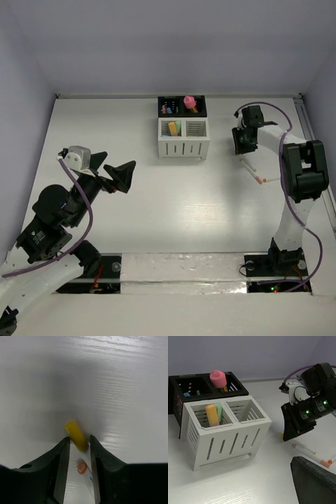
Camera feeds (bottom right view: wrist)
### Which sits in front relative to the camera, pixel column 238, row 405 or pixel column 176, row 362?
pixel column 238, row 405

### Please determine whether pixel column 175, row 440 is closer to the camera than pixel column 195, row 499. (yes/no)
no

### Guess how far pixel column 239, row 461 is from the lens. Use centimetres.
57.5

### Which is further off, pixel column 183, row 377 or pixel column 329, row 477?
pixel column 183, row 377

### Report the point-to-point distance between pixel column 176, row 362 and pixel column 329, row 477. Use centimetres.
70.9

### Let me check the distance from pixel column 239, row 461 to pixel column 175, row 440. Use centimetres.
18.0

